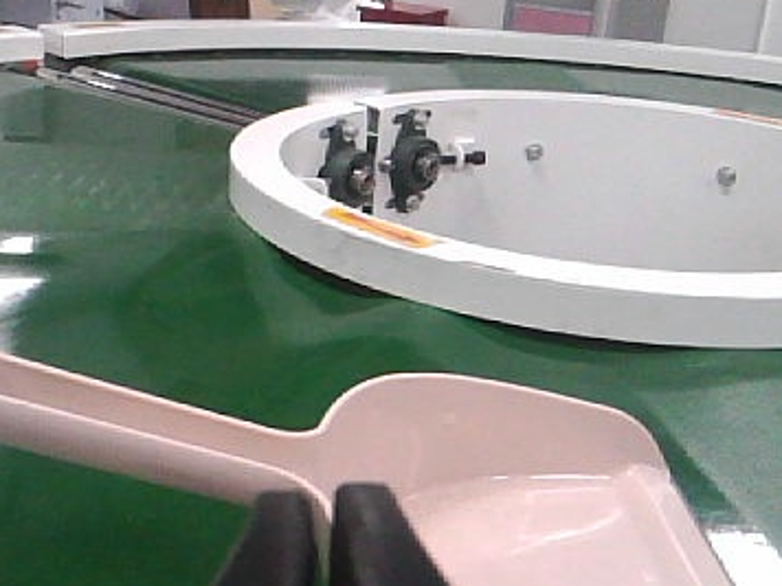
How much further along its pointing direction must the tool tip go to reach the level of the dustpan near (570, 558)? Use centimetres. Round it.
25 cm
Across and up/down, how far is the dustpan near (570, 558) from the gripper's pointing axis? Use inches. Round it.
right 4 in, down 7 in
